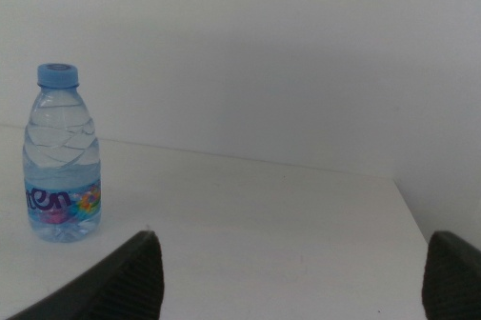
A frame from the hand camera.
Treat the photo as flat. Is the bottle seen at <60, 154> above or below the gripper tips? Above
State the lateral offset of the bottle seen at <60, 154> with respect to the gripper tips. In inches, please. Left 7.5 in
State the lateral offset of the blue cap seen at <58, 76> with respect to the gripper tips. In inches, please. Left 7.4 in
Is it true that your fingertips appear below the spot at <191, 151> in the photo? Yes
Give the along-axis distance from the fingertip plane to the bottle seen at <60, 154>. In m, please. 0.252 m
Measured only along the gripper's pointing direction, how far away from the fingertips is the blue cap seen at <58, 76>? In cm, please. 26.3 cm
